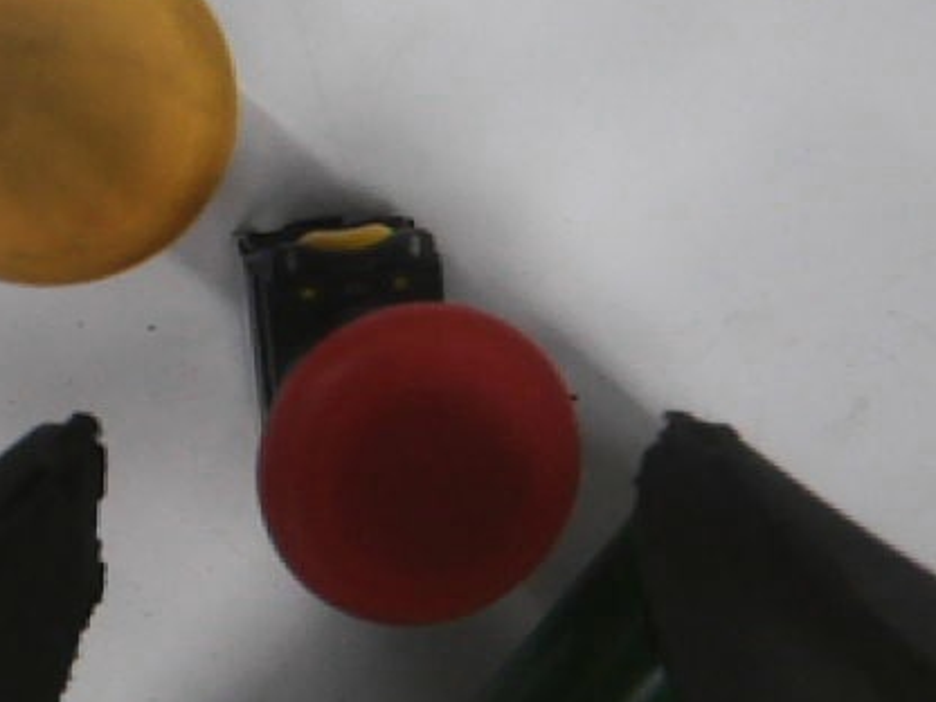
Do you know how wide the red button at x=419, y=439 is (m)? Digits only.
0.038
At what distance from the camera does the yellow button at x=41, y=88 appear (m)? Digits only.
0.110
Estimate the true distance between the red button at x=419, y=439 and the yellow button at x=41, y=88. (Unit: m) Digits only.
0.057
